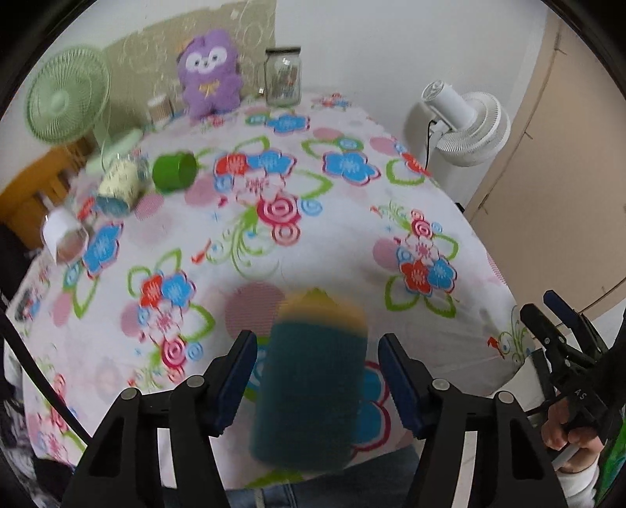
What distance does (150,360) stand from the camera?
0.171 m

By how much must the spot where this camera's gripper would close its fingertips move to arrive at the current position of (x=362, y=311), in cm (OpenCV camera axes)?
(4.2, -0.1, 7.5)

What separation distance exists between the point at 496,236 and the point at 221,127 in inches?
51.81

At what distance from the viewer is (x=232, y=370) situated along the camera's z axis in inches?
3.16

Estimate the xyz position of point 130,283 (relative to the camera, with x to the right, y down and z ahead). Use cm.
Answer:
(-20.3, 1.2, 20.8)

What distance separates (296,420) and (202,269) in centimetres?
17.0

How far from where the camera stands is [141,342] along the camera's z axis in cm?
17.8

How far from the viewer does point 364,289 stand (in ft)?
0.709

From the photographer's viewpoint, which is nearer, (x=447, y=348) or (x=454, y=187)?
(x=447, y=348)

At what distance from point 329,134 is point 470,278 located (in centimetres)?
31.3

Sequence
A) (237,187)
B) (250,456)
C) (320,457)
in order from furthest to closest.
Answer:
(237,187)
(250,456)
(320,457)

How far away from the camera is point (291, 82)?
373 mm

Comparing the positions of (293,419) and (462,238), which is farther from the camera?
(462,238)

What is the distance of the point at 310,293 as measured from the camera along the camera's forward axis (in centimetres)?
21.1

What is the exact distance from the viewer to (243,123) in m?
0.381

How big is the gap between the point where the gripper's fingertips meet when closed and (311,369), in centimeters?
1.9

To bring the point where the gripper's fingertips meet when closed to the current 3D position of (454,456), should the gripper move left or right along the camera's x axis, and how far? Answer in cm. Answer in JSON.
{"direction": "right", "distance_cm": 3.5}

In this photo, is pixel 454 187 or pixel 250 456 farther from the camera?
pixel 454 187

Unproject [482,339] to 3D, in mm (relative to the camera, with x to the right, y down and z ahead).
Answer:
(168, 67, 191)

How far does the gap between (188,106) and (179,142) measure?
12.8 centimetres

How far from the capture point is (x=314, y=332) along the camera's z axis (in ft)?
0.438

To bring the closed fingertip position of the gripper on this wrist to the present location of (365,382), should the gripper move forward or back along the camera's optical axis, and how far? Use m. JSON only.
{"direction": "forward", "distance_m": 0.044}

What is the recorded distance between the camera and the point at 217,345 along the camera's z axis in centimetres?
18.4

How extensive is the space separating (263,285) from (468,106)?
2.417 ft

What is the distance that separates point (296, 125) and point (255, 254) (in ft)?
0.947

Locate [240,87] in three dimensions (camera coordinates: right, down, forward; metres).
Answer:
(-0.166, -0.415, 0.399)

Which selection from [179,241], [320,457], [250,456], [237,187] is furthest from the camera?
[237,187]
